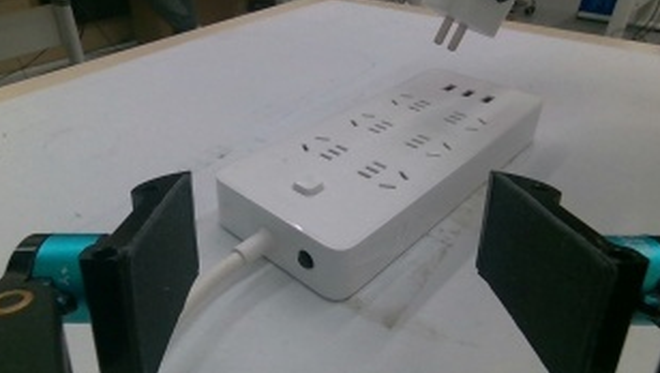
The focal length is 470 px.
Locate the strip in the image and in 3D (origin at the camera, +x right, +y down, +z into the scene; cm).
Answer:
[386, 172], at (2.8, -0.7, 23.6)

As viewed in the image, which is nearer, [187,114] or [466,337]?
[466,337]

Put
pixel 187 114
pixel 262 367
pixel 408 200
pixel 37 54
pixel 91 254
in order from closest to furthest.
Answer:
pixel 91 254 < pixel 262 367 < pixel 408 200 < pixel 187 114 < pixel 37 54

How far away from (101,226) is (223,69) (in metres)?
0.237

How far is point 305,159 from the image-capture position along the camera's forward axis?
24.4 centimetres

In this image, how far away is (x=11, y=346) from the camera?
5.5cm

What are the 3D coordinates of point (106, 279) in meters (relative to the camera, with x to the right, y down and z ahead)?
(-0.035, 0.014, 0.069)

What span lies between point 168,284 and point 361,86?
13.55 inches

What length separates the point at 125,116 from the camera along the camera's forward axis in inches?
13.65

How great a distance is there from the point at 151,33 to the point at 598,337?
2.747 m

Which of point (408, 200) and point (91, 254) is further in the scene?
point (408, 200)

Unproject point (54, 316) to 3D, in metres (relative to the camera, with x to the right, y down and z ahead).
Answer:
(-0.038, 0.018, 0.061)

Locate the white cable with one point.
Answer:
(208, 284)

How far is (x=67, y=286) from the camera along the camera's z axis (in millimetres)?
75

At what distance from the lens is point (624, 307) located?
0.242 ft

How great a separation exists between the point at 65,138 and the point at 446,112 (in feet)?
0.855

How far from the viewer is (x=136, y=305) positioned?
7.2 centimetres

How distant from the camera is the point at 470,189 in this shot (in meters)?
0.269

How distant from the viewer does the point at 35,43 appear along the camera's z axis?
1.630m
